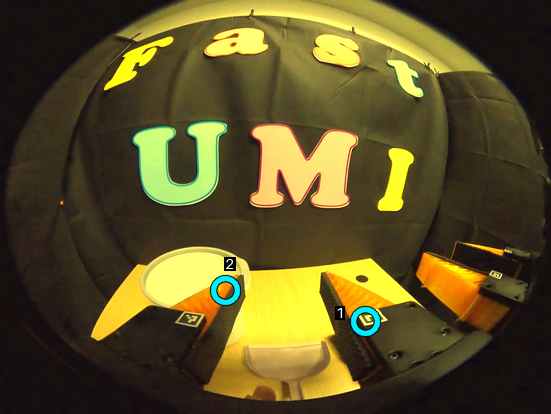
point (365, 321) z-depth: 6.1 cm
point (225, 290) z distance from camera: 10.8 cm
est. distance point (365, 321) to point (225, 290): 8.8 cm
